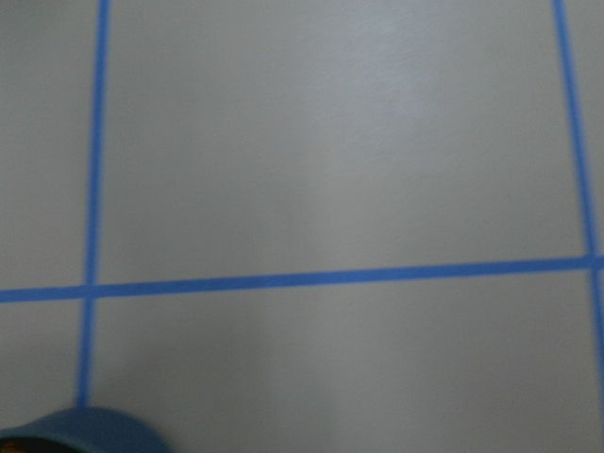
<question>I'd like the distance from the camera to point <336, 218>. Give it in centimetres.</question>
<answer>35.1cm</answer>
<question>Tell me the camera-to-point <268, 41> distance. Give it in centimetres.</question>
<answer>37.6cm</answer>
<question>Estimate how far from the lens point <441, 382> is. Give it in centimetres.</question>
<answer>33.1cm</answer>
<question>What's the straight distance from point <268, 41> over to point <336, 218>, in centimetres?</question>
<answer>16.5cm</answer>
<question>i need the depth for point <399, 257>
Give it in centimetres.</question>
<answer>34.6cm</answer>
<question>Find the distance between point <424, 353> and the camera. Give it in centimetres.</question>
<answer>33.4cm</answer>
